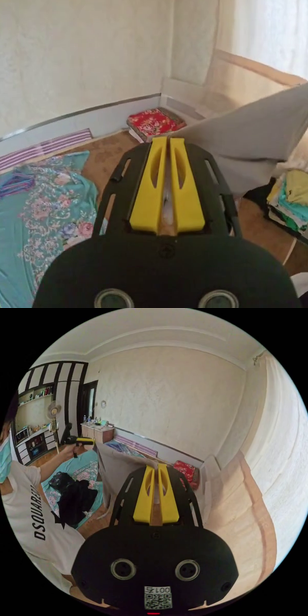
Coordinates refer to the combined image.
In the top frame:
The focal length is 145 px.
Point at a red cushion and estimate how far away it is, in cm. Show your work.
Pixel: (155, 122)
Edge pixels: (130, 131), (177, 115)
Span in pixels = sqrt((177 - 130)**2 + (131 - 115)**2) = 50 px
Real span ~ 63.6 cm
Distance from the camera = focal length * real span / span in pixels = 145 * 63.6 / 50 = 184.4 cm
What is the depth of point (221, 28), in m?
1.12
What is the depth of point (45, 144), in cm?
132.5
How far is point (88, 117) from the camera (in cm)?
158.6
